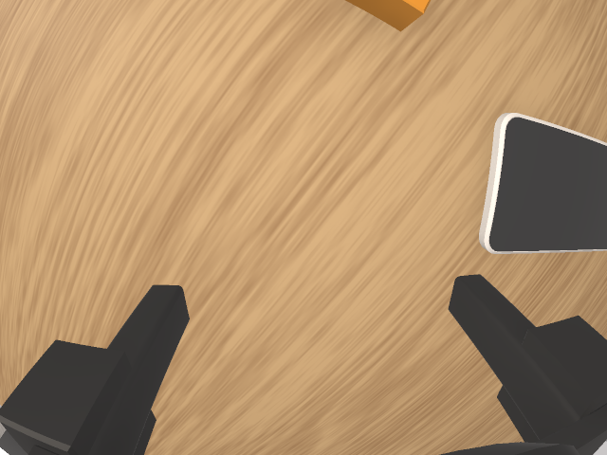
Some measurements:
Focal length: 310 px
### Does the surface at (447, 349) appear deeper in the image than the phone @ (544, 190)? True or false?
true

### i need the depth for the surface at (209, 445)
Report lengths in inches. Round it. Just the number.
7

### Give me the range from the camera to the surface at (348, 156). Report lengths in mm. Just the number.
124

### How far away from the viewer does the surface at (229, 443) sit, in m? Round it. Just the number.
0.18

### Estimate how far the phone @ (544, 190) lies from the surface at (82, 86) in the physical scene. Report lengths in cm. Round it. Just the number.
23

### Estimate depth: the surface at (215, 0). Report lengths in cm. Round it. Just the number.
10

